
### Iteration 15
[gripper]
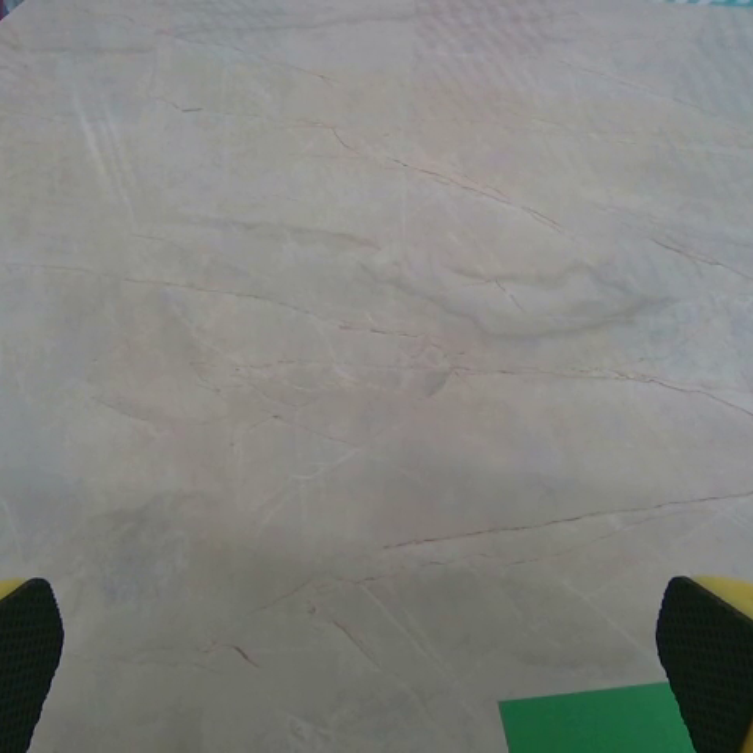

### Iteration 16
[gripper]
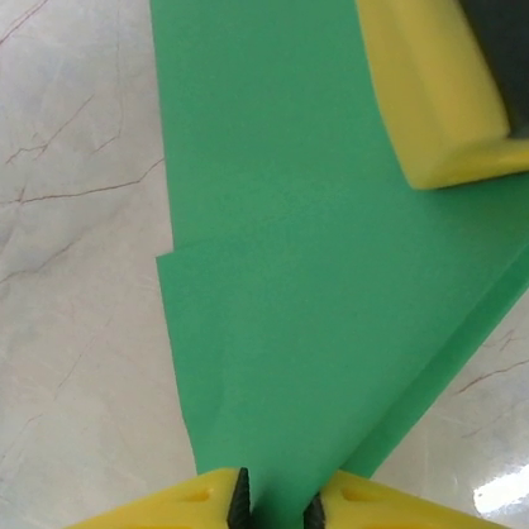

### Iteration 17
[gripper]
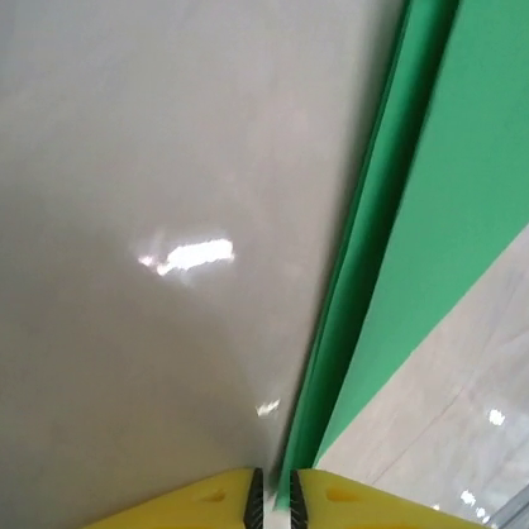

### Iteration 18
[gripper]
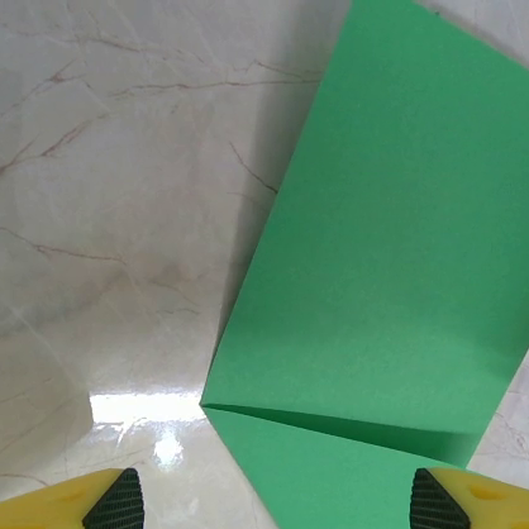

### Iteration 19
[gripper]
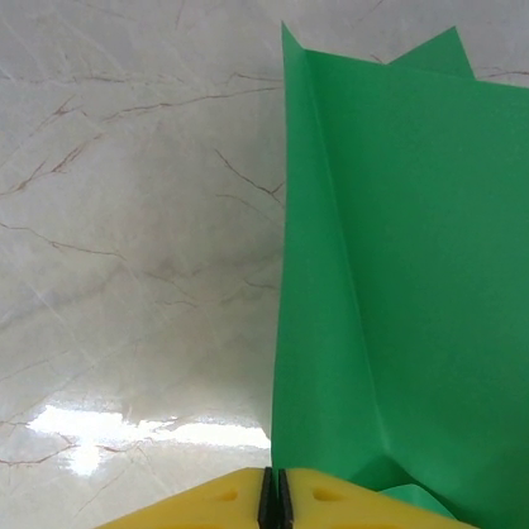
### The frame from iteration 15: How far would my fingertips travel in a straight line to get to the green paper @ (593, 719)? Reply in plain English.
The distance from the fingertips to the green paper @ (593, 719) is 6.9 cm.

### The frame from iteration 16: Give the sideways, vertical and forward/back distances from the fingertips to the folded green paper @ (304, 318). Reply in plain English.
The hand-frame displacement from the fingertips to the folded green paper @ (304, 318) is 0.6 cm to the right, 2.6 cm up and 2.2 cm forward.

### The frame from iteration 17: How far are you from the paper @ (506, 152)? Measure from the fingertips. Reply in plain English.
The paper @ (506, 152) sits 8.1 cm from the gripper's fingertips.

